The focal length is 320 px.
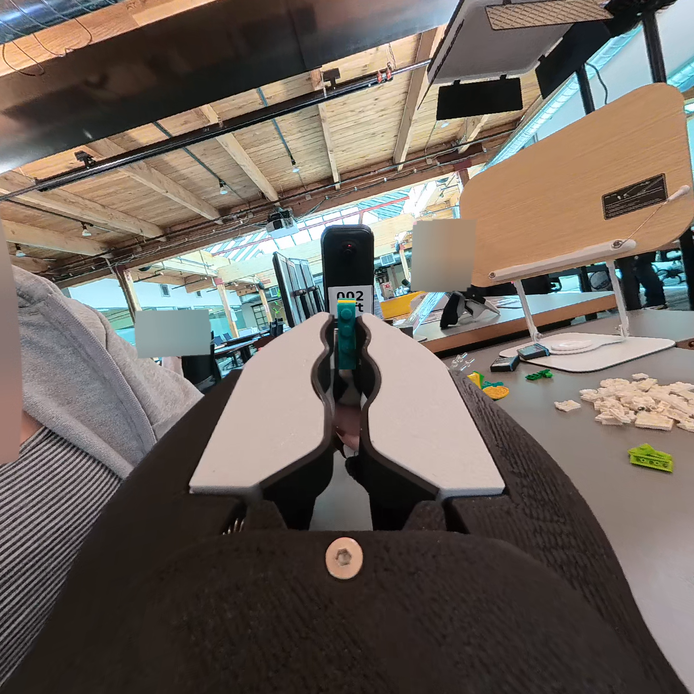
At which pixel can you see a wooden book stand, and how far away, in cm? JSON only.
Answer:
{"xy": [577, 202], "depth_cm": 50.8}

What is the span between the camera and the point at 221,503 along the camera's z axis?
62 millimetres

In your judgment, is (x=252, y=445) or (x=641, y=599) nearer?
(x=252, y=445)

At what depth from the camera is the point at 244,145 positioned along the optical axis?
4.312 metres

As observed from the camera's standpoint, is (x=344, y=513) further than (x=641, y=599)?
Yes

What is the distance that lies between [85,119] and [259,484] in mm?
3121

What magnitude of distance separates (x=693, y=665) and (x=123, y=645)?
0.223 m

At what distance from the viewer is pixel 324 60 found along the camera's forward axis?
75.39 inches

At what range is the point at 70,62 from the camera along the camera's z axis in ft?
6.304

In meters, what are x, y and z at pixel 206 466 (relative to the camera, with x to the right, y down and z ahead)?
(-0.030, 0.025, 0.069)

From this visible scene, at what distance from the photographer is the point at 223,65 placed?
1.972 meters

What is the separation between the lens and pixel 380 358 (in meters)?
0.100

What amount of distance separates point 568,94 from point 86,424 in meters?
5.428

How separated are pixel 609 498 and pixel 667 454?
0.228 ft

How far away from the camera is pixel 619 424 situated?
0.319m

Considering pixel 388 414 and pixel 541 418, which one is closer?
pixel 388 414

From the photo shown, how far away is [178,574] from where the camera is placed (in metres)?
0.049

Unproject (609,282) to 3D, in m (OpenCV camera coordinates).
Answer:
(2.086, -0.508, 2.519)
